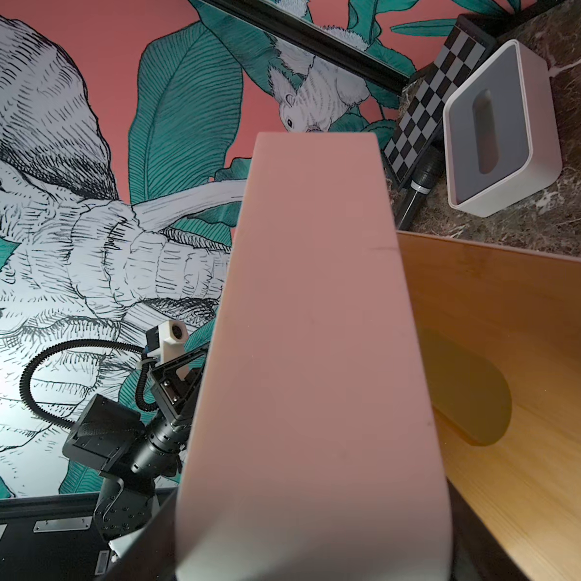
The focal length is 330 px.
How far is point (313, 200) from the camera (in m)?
0.12
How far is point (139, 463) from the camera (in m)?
0.40
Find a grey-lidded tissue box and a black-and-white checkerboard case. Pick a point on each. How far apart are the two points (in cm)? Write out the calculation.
Grey-lidded tissue box: pixel (500, 126), depth ≈ 42.3 cm
Black-and-white checkerboard case: pixel (468, 47), depth ≈ 51.3 cm
Offset across the image ≈ 16.1 cm
Depth offset = 51.3 − 42.3 = 9.0 cm
Distance = √(offset across the image² + depth offset²) = √(16.1² + 9.0²) = 18.4 cm
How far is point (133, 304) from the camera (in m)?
0.67
